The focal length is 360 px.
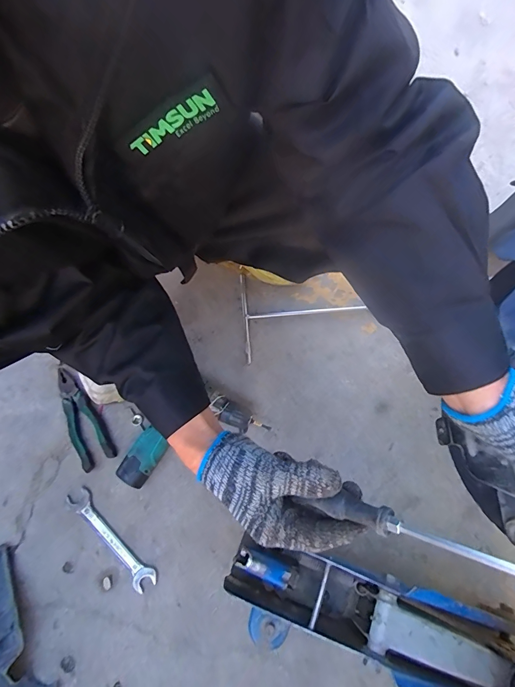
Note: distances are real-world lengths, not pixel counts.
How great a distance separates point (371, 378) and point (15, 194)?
0.597 meters

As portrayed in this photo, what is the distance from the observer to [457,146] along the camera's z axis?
25.6 centimetres

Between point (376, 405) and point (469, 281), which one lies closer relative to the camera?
point (469, 281)

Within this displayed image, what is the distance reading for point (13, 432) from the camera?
0.634 m

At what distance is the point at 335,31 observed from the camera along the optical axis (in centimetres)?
20.9

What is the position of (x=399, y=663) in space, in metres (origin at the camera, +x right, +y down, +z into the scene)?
(0.164, 0.369, 0.412)

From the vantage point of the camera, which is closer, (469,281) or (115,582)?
(469,281)

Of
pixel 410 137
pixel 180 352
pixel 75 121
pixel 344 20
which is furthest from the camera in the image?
pixel 180 352

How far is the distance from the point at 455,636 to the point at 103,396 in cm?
58.8

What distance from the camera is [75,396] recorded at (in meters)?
0.641

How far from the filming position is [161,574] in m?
0.533

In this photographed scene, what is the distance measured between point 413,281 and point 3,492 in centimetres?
69.6

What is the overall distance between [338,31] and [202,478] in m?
0.347

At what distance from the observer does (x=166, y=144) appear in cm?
22.7

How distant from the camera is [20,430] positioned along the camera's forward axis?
0.635m

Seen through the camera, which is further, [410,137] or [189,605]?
[189,605]

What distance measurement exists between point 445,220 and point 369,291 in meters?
0.076

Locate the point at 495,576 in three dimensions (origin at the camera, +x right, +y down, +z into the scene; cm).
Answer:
(36.1, 35.3, 54.0)

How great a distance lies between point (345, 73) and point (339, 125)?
2.9 cm

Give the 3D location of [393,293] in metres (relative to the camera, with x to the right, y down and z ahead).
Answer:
(0.109, -0.040, 0.286)

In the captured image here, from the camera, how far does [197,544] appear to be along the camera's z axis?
55.6cm

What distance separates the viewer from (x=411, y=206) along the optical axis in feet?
0.862

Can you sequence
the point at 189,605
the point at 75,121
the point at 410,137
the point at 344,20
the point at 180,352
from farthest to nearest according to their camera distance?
1. the point at 189,605
2. the point at 180,352
3. the point at 410,137
4. the point at 344,20
5. the point at 75,121
